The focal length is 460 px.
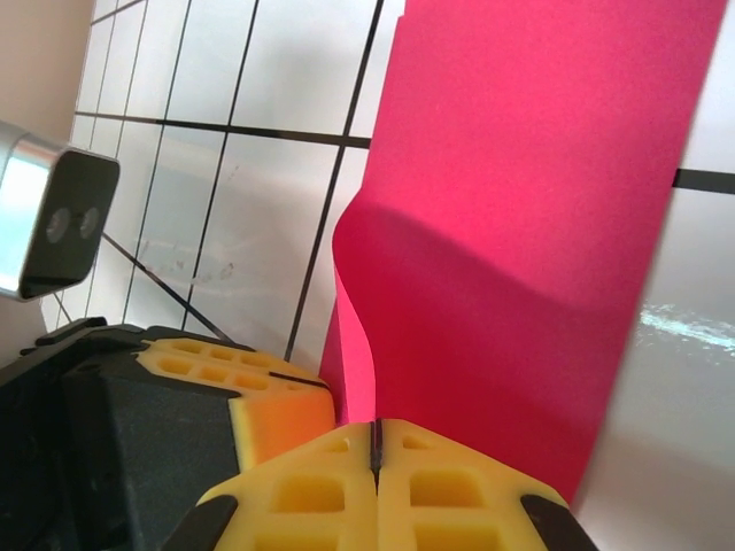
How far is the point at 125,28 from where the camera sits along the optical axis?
40.9 cm

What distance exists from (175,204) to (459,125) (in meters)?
0.21

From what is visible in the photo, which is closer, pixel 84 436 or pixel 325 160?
pixel 84 436

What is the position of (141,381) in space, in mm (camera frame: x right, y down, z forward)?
(-62, 28, 123)

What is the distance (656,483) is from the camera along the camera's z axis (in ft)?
0.30

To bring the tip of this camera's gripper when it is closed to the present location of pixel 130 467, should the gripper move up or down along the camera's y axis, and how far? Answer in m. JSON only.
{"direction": "down", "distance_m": 0.018}

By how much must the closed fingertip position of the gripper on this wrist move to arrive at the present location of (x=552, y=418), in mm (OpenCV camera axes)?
(42, -2, 14)

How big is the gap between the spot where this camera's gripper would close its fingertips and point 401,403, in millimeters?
46

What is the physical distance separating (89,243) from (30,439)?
0.06 m

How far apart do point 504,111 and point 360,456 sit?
98mm

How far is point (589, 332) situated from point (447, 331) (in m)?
0.04

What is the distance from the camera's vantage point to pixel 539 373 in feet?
0.36

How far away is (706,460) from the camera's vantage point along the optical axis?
0.09 meters

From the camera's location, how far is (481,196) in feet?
0.41

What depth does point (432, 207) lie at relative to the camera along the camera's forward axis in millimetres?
138

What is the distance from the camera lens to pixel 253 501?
0.06 m

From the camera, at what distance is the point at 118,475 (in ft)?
0.42

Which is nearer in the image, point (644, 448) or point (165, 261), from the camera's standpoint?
point (644, 448)

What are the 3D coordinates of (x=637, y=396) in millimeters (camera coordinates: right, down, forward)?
(57, 24, 95)

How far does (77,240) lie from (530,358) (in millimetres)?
131

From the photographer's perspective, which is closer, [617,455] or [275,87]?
[617,455]

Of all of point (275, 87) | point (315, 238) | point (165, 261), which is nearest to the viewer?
point (315, 238)

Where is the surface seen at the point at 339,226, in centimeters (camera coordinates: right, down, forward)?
(-1.0, -2.0, 16.5)

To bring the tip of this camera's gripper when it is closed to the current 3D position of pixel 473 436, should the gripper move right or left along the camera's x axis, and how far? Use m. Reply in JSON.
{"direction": "right", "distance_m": 0.026}

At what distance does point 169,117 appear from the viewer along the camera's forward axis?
306mm

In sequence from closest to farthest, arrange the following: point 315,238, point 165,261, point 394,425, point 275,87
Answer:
point 394,425
point 315,238
point 275,87
point 165,261

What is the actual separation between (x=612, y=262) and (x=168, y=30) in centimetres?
34.8
